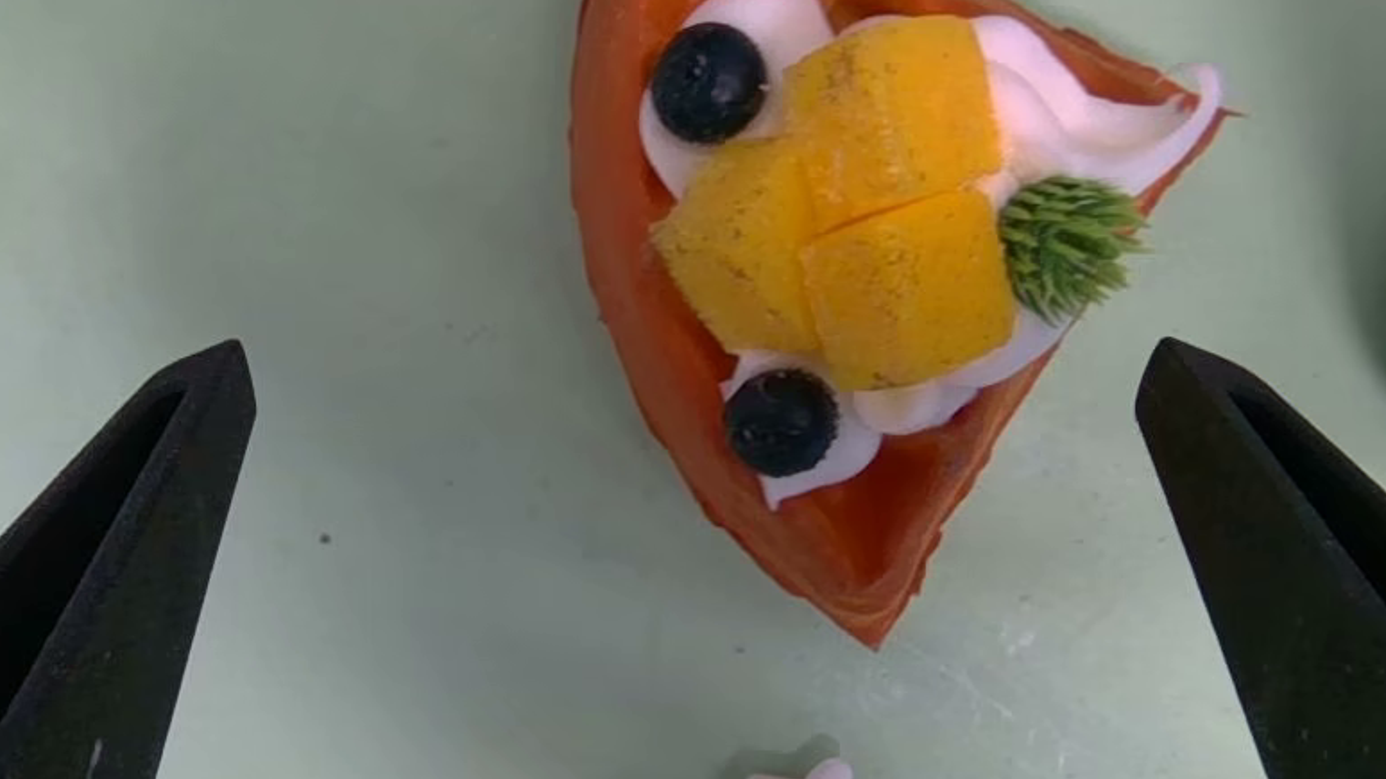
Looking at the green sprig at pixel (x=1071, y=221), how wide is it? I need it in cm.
1.5 cm

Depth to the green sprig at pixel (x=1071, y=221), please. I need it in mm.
122 mm

